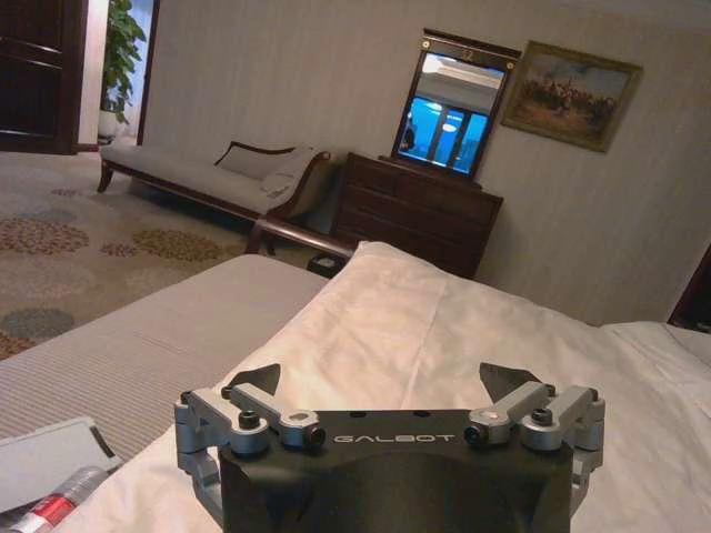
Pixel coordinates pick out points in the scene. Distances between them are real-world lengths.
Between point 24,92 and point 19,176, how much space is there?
994 mm

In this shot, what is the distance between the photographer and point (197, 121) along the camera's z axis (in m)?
3.928

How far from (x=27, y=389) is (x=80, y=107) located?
14.583 ft

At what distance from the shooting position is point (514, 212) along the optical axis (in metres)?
3.514

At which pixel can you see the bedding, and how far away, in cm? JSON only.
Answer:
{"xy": [444, 333], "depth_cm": 113.0}

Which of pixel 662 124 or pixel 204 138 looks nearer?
pixel 662 124

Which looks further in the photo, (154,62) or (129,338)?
(154,62)

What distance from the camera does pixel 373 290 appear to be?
1.317 metres

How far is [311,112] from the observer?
368.5cm

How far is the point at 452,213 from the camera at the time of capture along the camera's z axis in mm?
3125

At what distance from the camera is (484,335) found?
120.9 cm

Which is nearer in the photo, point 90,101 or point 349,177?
point 349,177

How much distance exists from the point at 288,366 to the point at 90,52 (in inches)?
187.91

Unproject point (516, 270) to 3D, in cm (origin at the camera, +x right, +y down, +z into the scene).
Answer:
(131.0, -2.2, 361.4)

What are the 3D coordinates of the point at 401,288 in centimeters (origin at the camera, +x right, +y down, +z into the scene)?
(13.9, 4.8, 139.0)

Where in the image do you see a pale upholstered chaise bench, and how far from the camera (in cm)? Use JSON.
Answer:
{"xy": [206, 179], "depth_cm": 329.3}

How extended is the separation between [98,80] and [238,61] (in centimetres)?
176.9

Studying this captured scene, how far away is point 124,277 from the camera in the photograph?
7.506 ft

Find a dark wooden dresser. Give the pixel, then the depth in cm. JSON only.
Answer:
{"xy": [418, 211], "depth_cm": 317.8}

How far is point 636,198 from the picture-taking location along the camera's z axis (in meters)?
3.287
